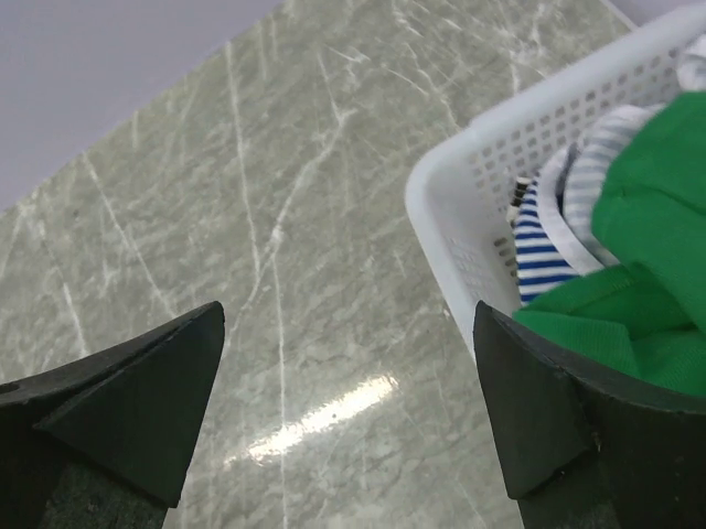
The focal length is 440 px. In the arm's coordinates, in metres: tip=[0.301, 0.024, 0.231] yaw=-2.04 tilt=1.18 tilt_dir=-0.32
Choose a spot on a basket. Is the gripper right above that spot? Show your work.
Basket: pixel (531, 109)
Spot straight below the gripper: (455, 357)
Error right in the picture ≈ 0.073 m
Error up in the picture ≈ 0.144 m
Picture right, in the arm's axes = (cos(yaw), sin(yaw)) = (cos(-2.04), sin(-2.04)) = (-0.452, -0.892)
Picture up, in the arm's axes = (-sin(yaw), cos(yaw)) = (0.892, -0.452)
Move = error right × picture right + error up × picture up = 0.073 × (-0.452, -0.892) + 0.144 × (0.892, -0.452) = (0.095, -0.130) m
New position = tip + move = (0.301, 0.024) + (0.095, -0.130) = (0.396, -0.106) m
Distance to move = √(0.095² + (-0.130)²) = 0.161 m
Lined up (within 0.02 m)? 0.161 ≥ 0.02, so no
